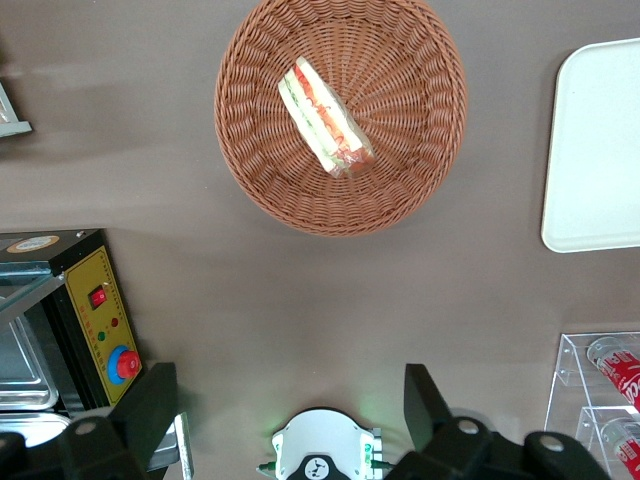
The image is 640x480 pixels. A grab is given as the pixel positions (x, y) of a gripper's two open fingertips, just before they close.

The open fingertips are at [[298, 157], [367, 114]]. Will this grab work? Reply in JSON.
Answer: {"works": true}

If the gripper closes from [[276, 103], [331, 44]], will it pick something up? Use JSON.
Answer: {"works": false, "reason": "off_balance"}

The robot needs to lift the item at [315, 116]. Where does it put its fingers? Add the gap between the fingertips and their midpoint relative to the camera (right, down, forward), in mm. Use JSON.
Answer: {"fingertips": [[293, 138], [346, 95]], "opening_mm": 73, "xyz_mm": [-4, -139, 422]}

